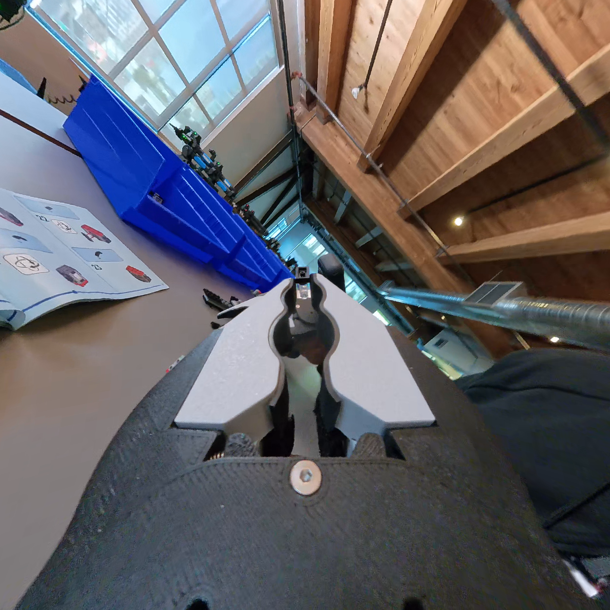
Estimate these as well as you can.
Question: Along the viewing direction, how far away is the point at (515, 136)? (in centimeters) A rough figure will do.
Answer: about 225 cm

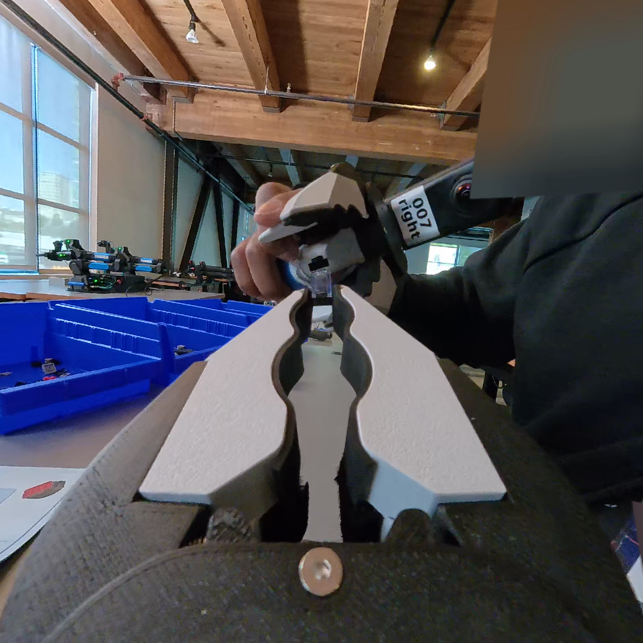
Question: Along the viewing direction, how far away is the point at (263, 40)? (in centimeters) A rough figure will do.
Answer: about 366 cm

